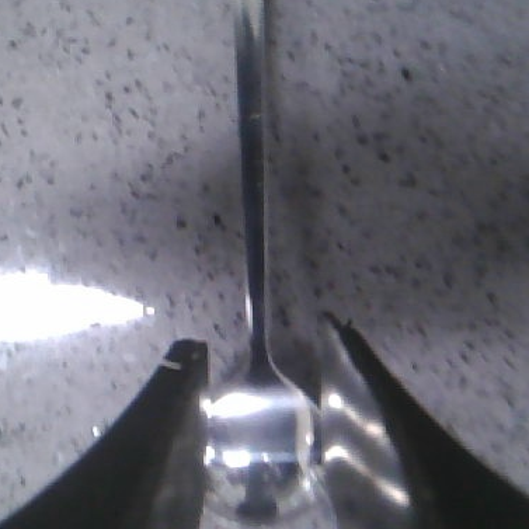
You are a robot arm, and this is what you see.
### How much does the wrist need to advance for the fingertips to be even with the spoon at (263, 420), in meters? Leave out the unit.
0.046

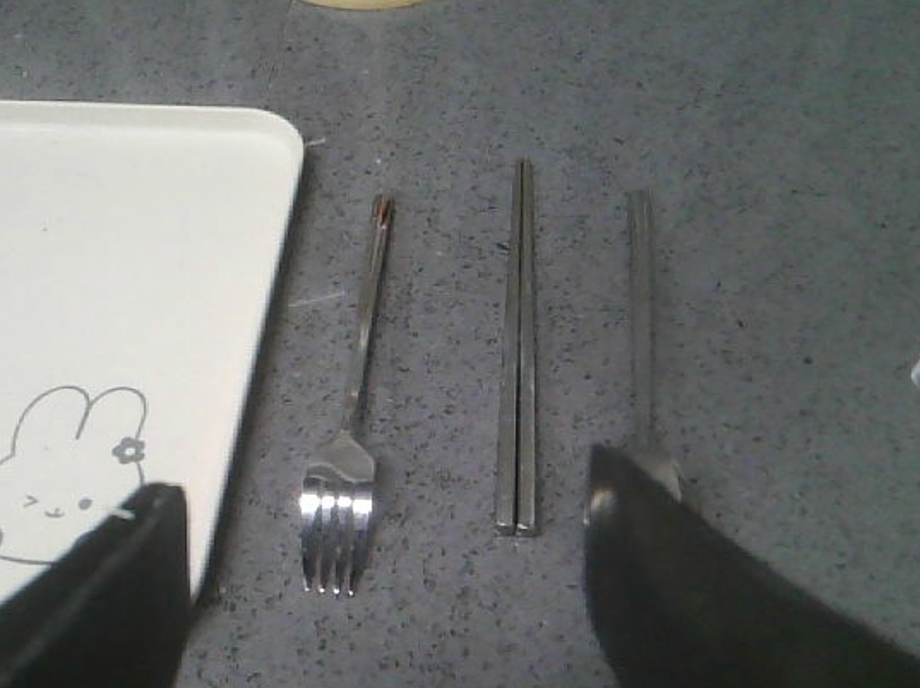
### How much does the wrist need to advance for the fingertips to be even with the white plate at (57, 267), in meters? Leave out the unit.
0.252

